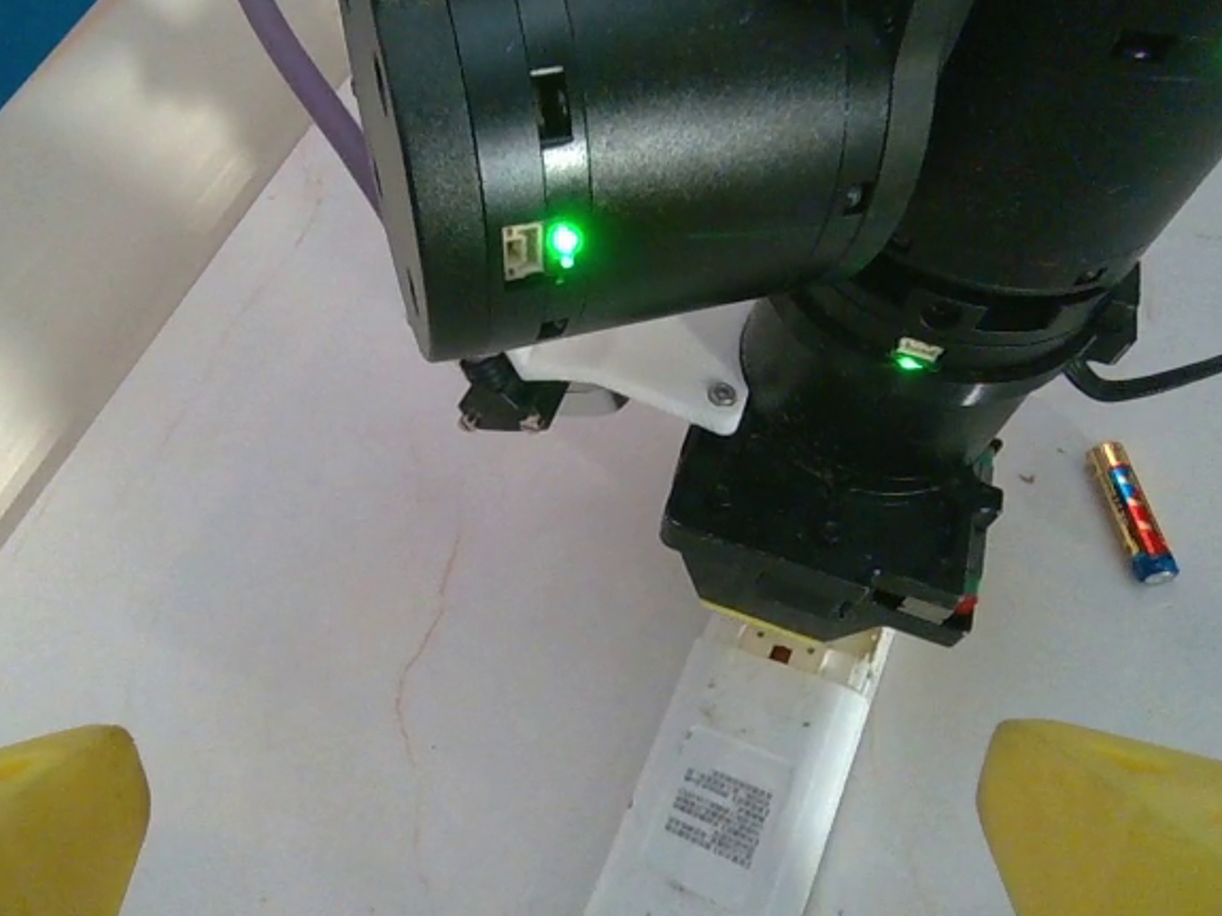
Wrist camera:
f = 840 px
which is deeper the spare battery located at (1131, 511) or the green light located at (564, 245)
the spare battery
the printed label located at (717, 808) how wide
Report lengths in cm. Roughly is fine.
3 centimetres
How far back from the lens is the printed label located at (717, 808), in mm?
238 millimetres
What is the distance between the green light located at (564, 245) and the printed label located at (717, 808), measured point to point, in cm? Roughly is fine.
20 centimetres
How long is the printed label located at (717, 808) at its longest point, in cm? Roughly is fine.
5 centimetres
